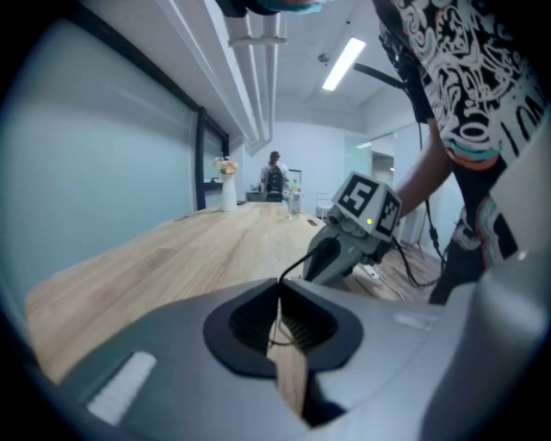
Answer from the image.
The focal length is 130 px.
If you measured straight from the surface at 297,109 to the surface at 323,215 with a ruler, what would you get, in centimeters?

about 294.1 cm

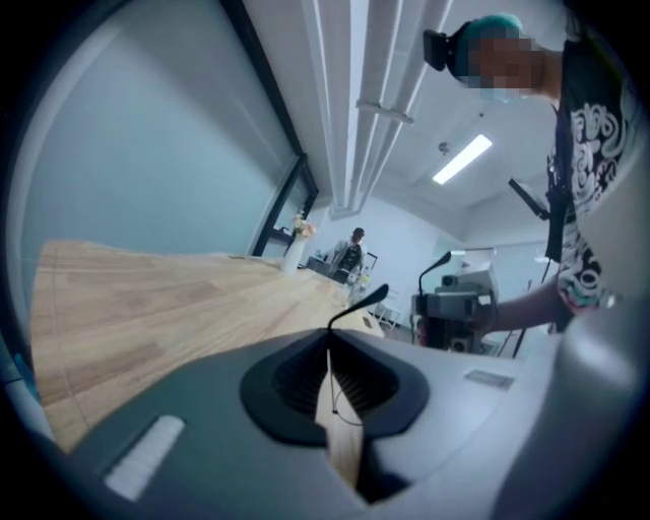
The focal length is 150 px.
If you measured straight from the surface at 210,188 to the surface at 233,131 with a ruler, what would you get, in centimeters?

about 37.2 cm

